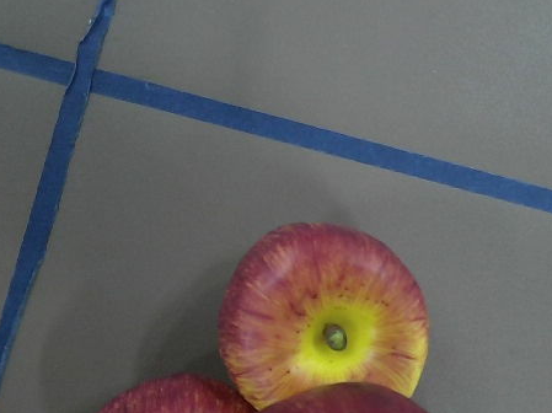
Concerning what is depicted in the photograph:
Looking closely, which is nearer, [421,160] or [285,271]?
[285,271]

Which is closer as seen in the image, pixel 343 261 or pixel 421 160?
pixel 343 261

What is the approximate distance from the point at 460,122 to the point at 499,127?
17 millimetres

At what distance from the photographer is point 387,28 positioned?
23.4cm

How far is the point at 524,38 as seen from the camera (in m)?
0.24

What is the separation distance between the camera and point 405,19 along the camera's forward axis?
23.5 centimetres

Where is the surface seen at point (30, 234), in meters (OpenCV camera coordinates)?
(-0.094, 0.011, 0.222)

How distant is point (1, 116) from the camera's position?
0.23 meters

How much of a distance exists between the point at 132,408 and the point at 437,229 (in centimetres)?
13.4

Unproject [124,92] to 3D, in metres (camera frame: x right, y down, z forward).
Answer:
(-0.059, -0.045, 0.226)

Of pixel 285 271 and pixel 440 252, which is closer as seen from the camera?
pixel 285 271

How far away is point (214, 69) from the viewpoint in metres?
0.23

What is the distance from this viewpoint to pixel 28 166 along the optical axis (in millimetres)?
225

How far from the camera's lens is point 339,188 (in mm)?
230

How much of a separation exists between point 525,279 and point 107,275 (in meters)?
0.17

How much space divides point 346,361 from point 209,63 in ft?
0.42

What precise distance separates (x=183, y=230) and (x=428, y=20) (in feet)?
0.44

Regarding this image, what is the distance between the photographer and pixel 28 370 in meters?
0.22

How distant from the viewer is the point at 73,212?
0.22 m

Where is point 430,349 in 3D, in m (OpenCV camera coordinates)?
(0.063, 0.058, 0.230)

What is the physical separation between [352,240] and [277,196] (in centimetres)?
5.9
